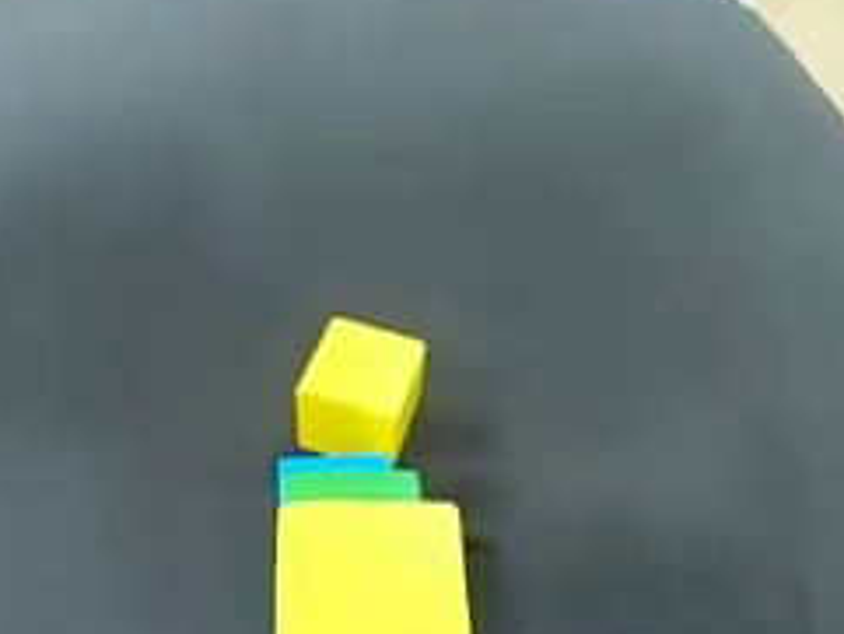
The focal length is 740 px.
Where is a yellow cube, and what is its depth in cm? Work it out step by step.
Position in the image: (358, 383)
Opposite edges: (301, 377), (415, 410)
Apparent span = sqrt((415 - 301)^2 + (410 - 377)^2) = 119 px
True span: about 3.4 cm
Distance from the camera = focal length * true span / apparent span = 740 * 3.4 / 119 = 21.1 cm
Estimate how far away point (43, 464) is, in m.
0.20
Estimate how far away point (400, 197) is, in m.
0.30
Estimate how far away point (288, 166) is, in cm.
29.8
